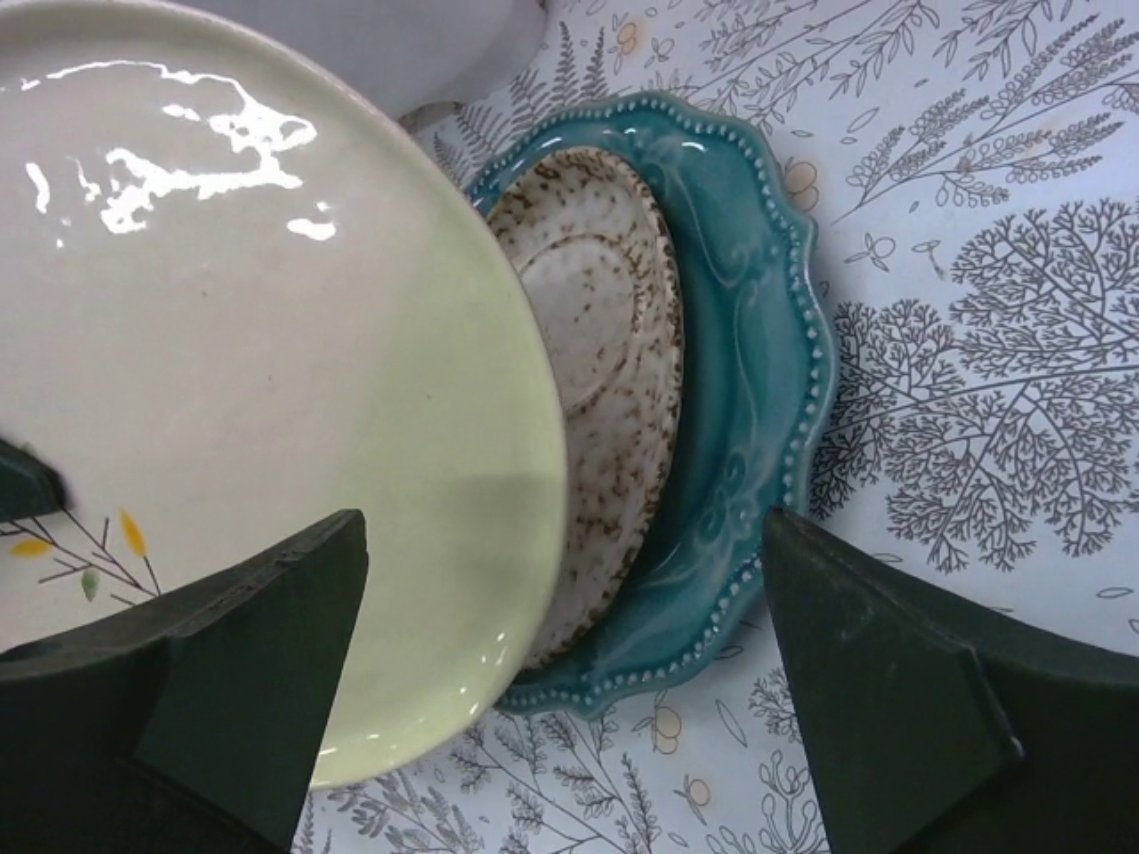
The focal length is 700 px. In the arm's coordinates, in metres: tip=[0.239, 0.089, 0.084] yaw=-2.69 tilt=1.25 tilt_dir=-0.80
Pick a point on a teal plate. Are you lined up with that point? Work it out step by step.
Teal plate: at (760, 356)
Going straight down, the gripper lands at: (701, 543)
Error right in the image ≈ 0.022 m
Error up in the image ≈ 0.047 m
Image right, in the arm's axes = (cos(yaw), sin(yaw)) = (cos(-2.69), sin(-2.69)) = (-0.900, -0.436)
Image up, in the arm's axes = (-sin(yaw), cos(yaw)) = (0.436, -0.900)
Move = error right × image right + error up × image up = 0.022 × (-0.900, -0.436) + 0.047 × (0.436, -0.900) = (0.001, -0.052) m
Goal = tip + move = (0.239, 0.089) + (0.001, -0.052) = (0.240, 0.037) m
Length of the move = √(0.001² + (-0.052)²) = 0.052 m
Lined up (within 0.02 m)? 0.052 ≥ 0.02, so no
